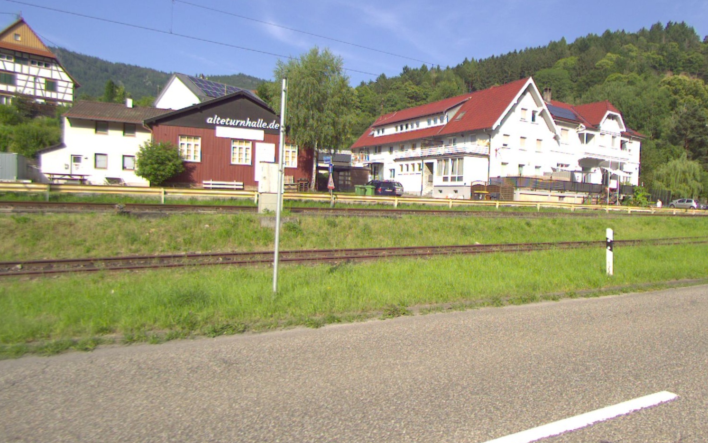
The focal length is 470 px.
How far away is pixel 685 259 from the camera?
12.0 meters

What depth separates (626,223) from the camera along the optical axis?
24.2m

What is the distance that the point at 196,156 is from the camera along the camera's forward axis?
38095 millimetres

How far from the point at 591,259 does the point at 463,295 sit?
6.16 m

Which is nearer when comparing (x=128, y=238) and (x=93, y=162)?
(x=128, y=238)

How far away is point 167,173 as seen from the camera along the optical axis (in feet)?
119

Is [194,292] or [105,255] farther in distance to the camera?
[105,255]

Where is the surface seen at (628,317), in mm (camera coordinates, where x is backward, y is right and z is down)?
(-6452, 3962, 1334)

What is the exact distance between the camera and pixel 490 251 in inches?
493

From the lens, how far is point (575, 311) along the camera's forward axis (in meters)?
6.88

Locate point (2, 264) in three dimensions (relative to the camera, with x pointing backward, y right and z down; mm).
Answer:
(-9987, -6999, 815)

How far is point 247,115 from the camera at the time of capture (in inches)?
1530

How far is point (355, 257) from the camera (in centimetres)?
1186

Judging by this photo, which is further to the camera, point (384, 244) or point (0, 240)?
point (384, 244)

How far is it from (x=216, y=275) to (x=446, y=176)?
37.1 m

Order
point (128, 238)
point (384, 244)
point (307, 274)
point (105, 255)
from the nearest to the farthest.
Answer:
point (307, 274), point (105, 255), point (128, 238), point (384, 244)

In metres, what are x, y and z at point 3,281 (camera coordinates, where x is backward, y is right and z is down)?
(-8.23, -5.74, 0.94)

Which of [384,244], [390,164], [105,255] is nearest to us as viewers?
[105,255]

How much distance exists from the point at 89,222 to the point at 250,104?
28.0 m

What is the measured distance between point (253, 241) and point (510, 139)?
3662cm

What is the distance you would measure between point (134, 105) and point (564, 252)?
4165cm

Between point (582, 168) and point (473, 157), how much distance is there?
13.0 m

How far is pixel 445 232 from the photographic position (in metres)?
16.9
